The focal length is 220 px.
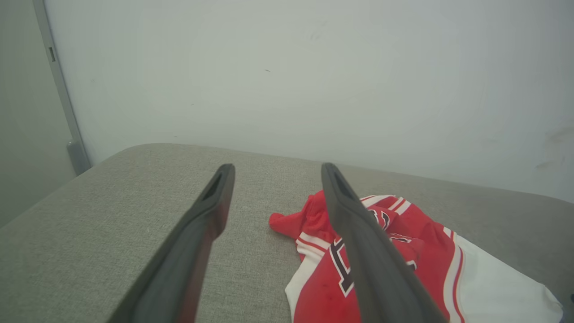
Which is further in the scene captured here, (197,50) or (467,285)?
(197,50)

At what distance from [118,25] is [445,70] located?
833 millimetres

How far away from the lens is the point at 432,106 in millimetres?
571

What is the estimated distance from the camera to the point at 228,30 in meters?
0.533

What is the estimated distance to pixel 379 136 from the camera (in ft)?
2.018

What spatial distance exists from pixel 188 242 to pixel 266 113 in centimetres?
56.6

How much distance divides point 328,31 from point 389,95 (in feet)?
0.734

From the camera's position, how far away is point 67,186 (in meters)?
0.339

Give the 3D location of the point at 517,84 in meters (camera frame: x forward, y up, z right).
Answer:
(0.529, 0.182, 0.598)

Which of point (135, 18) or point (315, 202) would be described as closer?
point (315, 202)

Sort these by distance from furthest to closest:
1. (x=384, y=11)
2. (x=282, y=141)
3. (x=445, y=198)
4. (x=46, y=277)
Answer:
(x=282, y=141), (x=384, y=11), (x=445, y=198), (x=46, y=277)

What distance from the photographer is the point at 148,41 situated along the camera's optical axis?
556 mm

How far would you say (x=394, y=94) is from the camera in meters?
0.564

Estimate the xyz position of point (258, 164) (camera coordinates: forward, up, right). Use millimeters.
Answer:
(442, -20, -52)

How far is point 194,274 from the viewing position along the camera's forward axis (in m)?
0.063

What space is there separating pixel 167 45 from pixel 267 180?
0.456 m

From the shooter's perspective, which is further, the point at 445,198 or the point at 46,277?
the point at 445,198

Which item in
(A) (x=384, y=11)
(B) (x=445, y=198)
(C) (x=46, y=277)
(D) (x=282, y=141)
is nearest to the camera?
(C) (x=46, y=277)

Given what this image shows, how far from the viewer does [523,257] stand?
286 mm

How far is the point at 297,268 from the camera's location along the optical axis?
0.244 metres

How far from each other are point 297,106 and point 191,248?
0.559 m

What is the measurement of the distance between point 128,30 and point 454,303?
81.7 cm

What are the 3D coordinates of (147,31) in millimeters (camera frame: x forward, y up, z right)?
(545, 313, -348)
